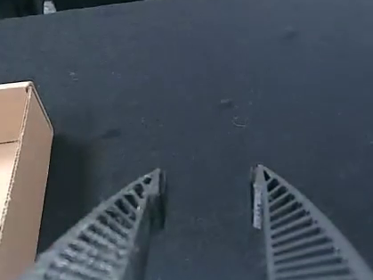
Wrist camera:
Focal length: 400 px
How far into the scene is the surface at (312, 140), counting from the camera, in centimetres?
About 34.7 centimeters.

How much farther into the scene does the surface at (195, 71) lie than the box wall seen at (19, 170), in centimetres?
About 13.9 centimeters.

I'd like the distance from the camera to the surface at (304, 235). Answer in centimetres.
About 9.8 centimeters.

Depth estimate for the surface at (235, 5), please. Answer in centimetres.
About 48.4 centimeters.

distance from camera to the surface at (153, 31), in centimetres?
About 46.3 centimeters.

